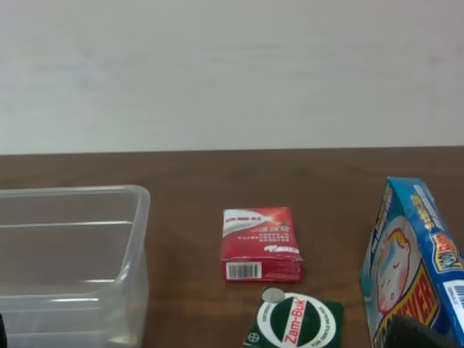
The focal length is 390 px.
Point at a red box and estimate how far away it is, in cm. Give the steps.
Location: (262, 258)
Edge pixels: (223, 245), (297, 245)
Apparent size = 297 - 223 = 74 px
Actual size ~ 6.6 cm
Depth = focal length * actual size / apparent size = 390 * 6.6 / 74 = 34.8 cm
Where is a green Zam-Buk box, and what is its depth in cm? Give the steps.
Location: (290, 345)
Edge pixels: (251, 326), (339, 347)
Apparent size = sqrt((339 - 251)**2 + (347 - 326)**2) = 90 px
Actual size ~ 5.9 cm
Depth = focal length * actual size / apparent size = 390 * 5.9 / 90 = 25.6 cm
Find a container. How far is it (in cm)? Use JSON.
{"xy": [27, 252], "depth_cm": 35.3}
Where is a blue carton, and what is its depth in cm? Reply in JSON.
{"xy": [419, 283], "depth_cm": 21.9}
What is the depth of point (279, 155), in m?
0.58
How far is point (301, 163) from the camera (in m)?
0.55
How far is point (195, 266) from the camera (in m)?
0.38
